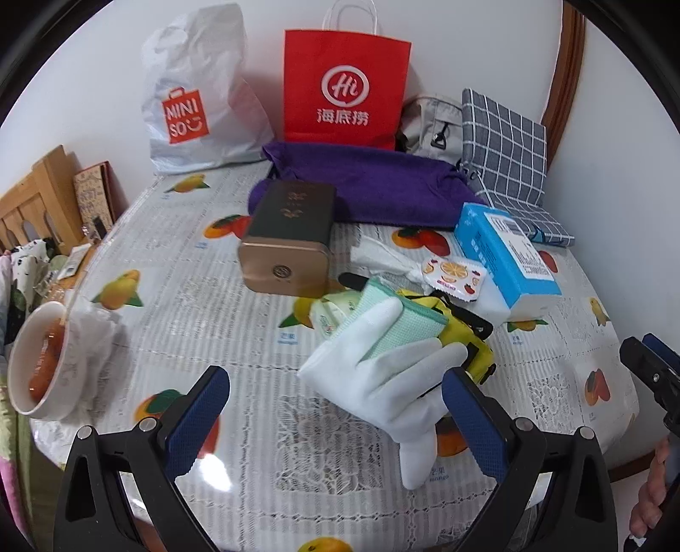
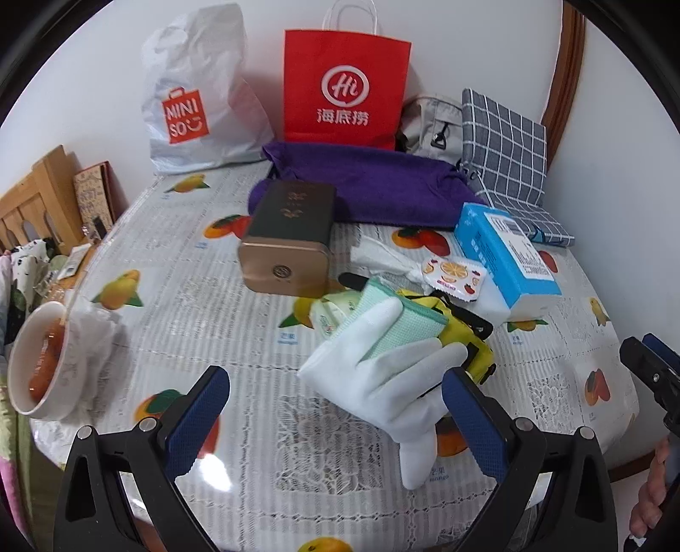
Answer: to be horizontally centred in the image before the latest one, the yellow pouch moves left.
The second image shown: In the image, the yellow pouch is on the right.
